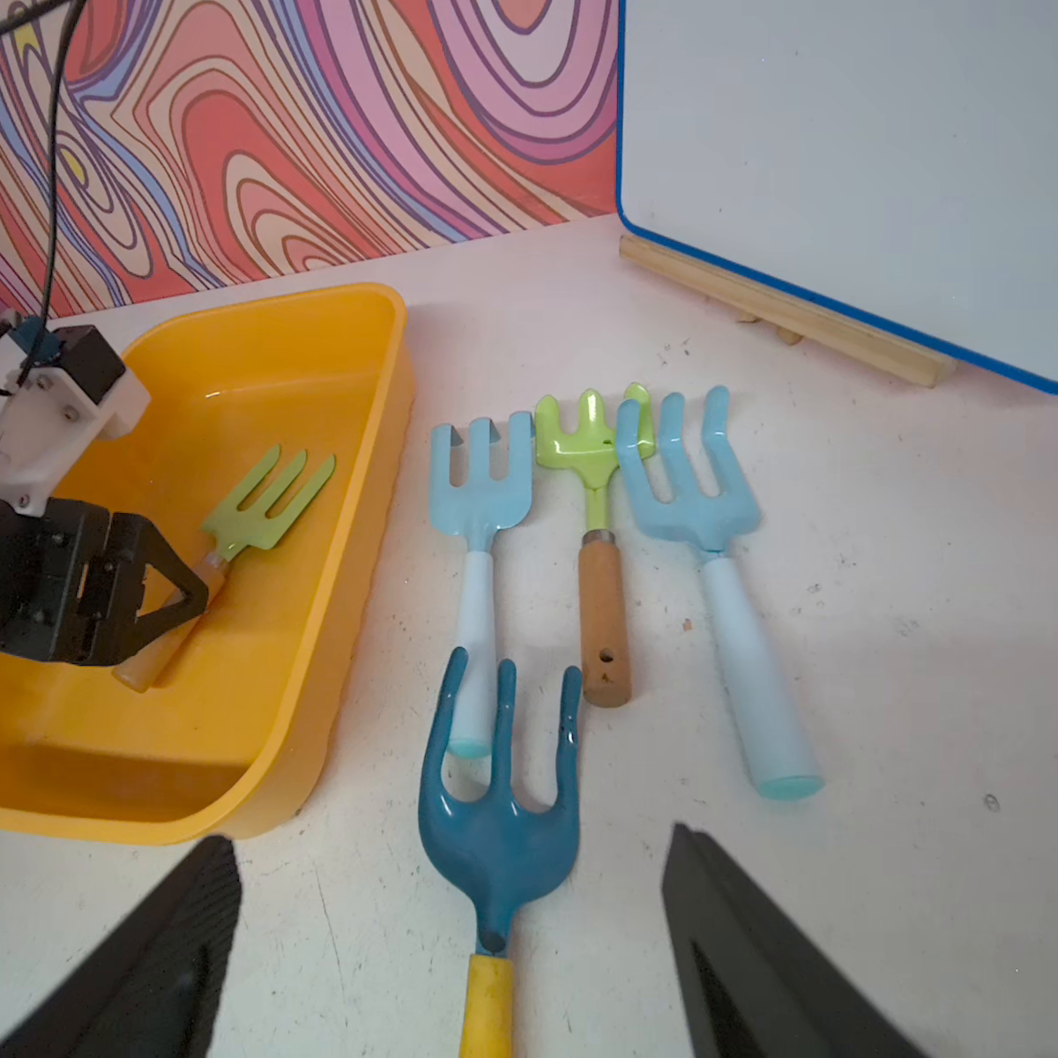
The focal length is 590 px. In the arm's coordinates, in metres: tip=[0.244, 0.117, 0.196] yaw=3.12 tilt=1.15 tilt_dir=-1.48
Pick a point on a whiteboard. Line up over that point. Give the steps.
Whiteboard: pixel (991, 174)
Where the gripper would land: (578, 968)
Offset right in the image ≈ 0.216 m
Offset up in the image ≈ 0.248 m
Image right, in the arm's axes = (cos(yaw), sin(yaw)) = (cos(3.12), sin(3.12)) = (-1.000, 0.022)
Image up, in the arm's axes = (-sin(yaw), cos(yaw)) = (-0.022, -1.000)
Move = offset right × image right + offset up × image up = 0.216 × (-1.000, 0.022) + 0.248 × (-0.022, -1.000) = (-0.221, -0.243) m
New position = tip + move = (0.244, 0.117) + (-0.221, -0.243) = (0.023, -0.126) m
Length of the move = √((-0.221)² + (-0.243)²) = 0.328 m
Lined up before moving (within 0.02 m)? 0.328 ≥ 0.02, so no
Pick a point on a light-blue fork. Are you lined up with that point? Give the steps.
Light-blue fork: pixel (703, 519)
Where the gripper would land: (578, 968)
Offset right in the image ≈ 0.090 m
Offset up in the image ≈ 0.185 m
Image right, in the arm's axes = (cos(yaw), sin(yaw)) = (cos(3.12), sin(3.12)) = (-1.000, 0.022)
Image up, in the arm's axes = (-sin(yaw), cos(yaw)) = (-0.022, -1.000)
Move = offset right × image right + offset up × image up = 0.090 × (-1.000, 0.022) + 0.185 × (-0.022, -1.000) = (-0.094, -0.183) m
New position = tip + move = (0.244, 0.117) + (-0.094, -0.183) = (0.150, -0.066) m
Length of the move = √((-0.094)² + (-0.183)²) = 0.206 m
Lined up (within 0.02 m)? 0.206 ≥ 0.02, so no
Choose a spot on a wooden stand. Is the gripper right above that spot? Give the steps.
Wooden stand: pixel (791, 314)
Where the gripper would land: (578, 968)
Offset right in the image ≈ 0.165 m
Offset up in the image ≈ 0.293 m
Image right, in the arm's axes = (cos(yaw), sin(yaw)) = (cos(3.12), sin(3.12)) = (-1.000, 0.022)
Image up, in the arm's axes = (-sin(yaw), cos(yaw)) = (-0.022, -1.000)
Move = offset right × image right + offset up × image up = 0.165 × (-1.000, 0.022) + 0.293 × (-0.022, -1.000) = (-0.171, -0.289) m
New position = tip + move = (0.244, 0.117) + (-0.171, -0.289) = (0.073, -0.172) m
Length of the move = √((-0.171)² + (-0.289)²) = 0.336 m
Lined up (within 0.02 m)? 0.336 ≥ 0.02, so no
